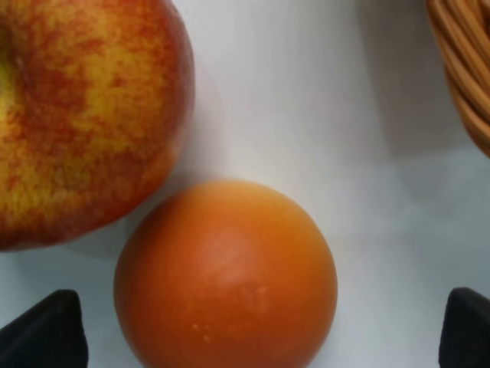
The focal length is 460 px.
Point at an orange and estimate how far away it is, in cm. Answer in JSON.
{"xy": [227, 276], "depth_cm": 11.8}
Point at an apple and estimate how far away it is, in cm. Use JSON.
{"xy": [97, 88], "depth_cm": 8.9}
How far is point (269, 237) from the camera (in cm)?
12.3
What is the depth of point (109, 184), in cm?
9.7
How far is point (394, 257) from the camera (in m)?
0.172
